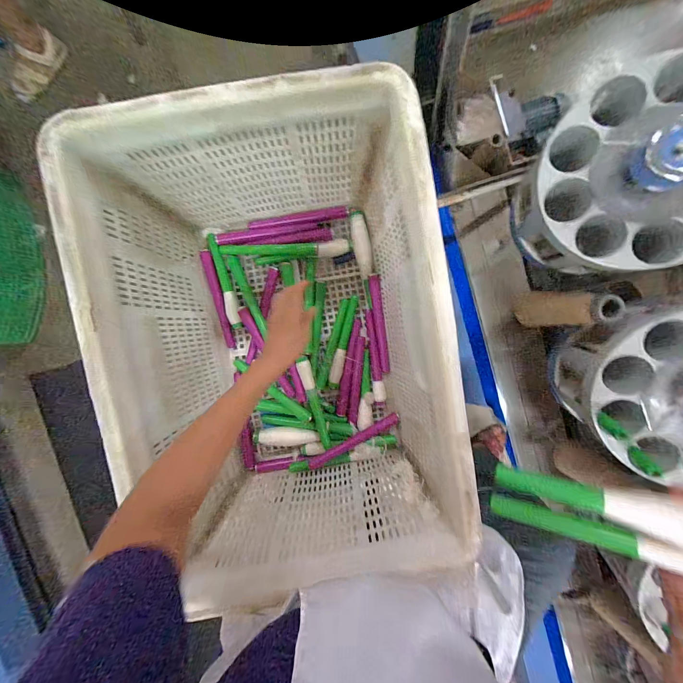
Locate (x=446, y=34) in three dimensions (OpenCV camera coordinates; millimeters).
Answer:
(257, -751, 703)

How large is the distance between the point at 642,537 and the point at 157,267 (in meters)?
0.660

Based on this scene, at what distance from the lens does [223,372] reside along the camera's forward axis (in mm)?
608

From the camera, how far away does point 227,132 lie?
35.2 cm

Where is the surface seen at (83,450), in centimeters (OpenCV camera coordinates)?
(-41.2, 17.4, 45.8)

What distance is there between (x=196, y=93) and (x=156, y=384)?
360 mm

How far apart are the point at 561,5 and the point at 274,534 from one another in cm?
189.7

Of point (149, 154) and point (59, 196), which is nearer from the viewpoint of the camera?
point (59, 196)

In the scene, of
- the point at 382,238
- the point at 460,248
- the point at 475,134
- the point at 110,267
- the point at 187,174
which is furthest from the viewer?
the point at 460,248

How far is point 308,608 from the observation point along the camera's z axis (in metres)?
0.203

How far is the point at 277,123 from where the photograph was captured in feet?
1.168

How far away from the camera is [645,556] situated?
0.249 meters

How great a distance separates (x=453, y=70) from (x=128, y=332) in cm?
95.8

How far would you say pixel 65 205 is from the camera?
0.314m

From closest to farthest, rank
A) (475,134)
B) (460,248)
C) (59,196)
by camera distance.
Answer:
(59,196) < (475,134) < (460,248)

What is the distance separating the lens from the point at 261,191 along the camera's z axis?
49.8 centimetres

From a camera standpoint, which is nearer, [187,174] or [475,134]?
[187,174]

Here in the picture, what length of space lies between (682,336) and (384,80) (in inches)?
19.36

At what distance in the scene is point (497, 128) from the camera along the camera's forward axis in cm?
82.1

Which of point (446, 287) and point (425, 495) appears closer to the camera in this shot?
point (446, 287)

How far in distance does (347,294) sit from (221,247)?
27.5cm

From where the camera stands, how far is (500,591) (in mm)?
423

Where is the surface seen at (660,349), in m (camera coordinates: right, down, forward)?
(0.428, 0.011, 0.385)
